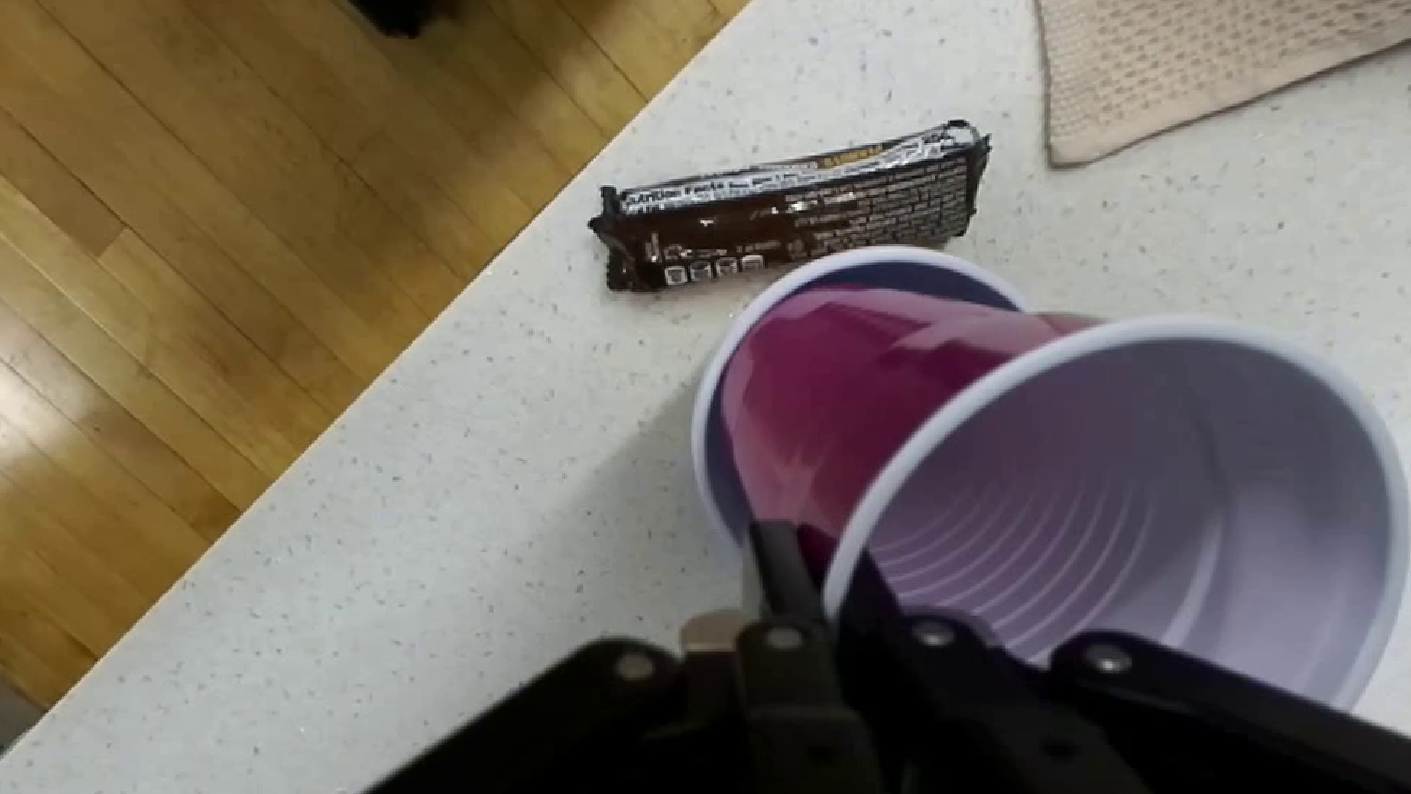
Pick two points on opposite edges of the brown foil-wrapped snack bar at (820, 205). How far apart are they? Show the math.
Actual size ≈ 12.1 cm
Endpoints: (607, 246), (981, 175)
Size in the image = √((981 - 607)² + (246 - 175)²) = 381 px
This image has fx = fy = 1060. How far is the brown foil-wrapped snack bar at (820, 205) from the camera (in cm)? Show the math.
Distance = focal length · actual size / size in the image = 1060 · 12.1 / 381 = 33.7 cm
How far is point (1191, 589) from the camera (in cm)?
19.7
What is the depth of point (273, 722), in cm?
43.2
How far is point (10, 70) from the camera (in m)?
1.11
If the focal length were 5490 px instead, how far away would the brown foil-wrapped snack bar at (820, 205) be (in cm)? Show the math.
Distance = focal length · actual size / size in the image = 5490 · 12.1 / 381 = 174.4 cm
